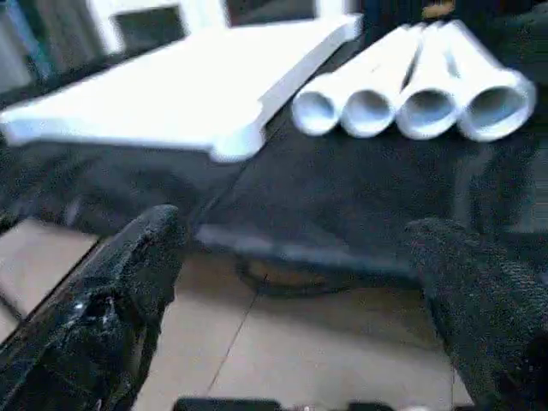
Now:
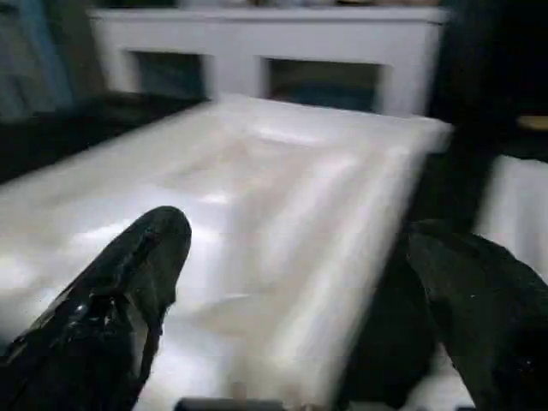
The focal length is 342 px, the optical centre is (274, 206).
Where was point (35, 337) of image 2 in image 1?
on the gripper
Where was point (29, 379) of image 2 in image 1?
on the gripper
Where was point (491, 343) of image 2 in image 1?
on the gripper
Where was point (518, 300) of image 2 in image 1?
on the gripper
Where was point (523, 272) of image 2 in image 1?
on the gripper
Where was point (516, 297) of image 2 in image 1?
on the gripper
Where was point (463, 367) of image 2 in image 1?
on the gripper
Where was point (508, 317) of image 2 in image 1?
on the gripper
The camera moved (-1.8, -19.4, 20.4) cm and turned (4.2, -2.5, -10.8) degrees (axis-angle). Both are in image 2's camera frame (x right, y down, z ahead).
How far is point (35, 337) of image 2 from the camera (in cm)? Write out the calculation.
Match in image 1: it moves with the camera, so can't triangulate
Estimated depth ≈ 5.5 cm
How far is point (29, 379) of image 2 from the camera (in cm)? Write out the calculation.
Match in image 1: it moves with the camera, so can't triangulate
Estimated depth ≈ 5.1 cm
